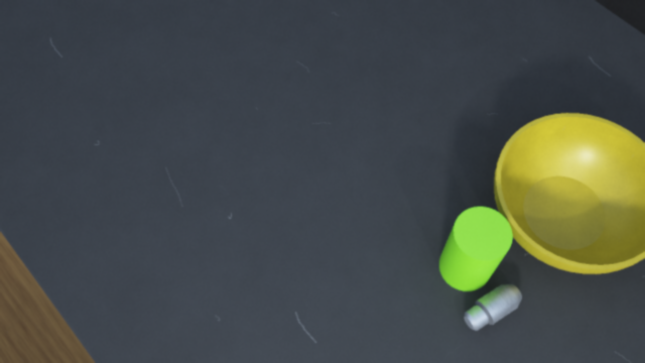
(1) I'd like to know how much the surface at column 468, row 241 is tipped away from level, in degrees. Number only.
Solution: 0
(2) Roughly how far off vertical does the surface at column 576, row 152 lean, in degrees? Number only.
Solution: 42
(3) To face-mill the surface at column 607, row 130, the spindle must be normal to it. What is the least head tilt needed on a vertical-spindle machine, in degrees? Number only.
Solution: 83
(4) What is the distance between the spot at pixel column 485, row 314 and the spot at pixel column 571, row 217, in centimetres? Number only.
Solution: 11.5
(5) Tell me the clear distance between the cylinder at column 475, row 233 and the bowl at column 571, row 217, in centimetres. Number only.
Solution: 1.0
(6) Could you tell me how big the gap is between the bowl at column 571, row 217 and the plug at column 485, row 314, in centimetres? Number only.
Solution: 2.6
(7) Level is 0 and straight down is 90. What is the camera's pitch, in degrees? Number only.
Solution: 63
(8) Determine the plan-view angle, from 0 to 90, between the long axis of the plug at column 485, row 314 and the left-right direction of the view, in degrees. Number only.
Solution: 32
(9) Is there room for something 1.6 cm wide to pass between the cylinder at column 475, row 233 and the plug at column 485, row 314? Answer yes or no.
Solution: No.
